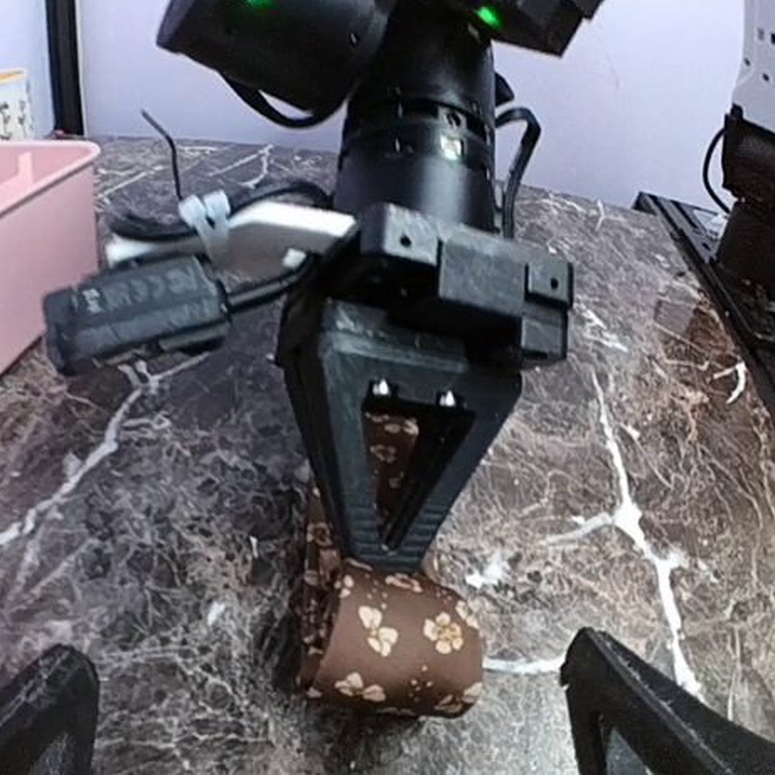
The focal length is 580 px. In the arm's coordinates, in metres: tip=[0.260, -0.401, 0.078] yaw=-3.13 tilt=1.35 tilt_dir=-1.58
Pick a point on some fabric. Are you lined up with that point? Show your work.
Fabric: pixel (391, 639)
Going straight down, the gripper lands at: (317, 771)
Gap right in the picture ~ 0.016 m
Gap up in the picture ~ 0.022 m
Picture right, in the arm's axes = (cos(yaw), sin(yaw)) = (cos(-3.13), sin(-3.13)) = (-1.000, -0.012)
Picture up, in the arm's axes = (-sin(yaw), cos(yaw)) = (0.012, -1.000)
Move = gap right * picture right + gap up * picture up = 0.016 * (-1.000, -0.012) + 0.022 * (0.012, -1.000) = (-0.016, -0.022) m
Target = tip + move = (0.260, -0.401) + (-0.016, -0.022) = (0.244, -0.423) m
Distance to move = sqrt((-0.016)**2 + (-0.022)**2) = 0.027 m
Lined up (within 0.02 m)? 0.027 >= 0.02, so no
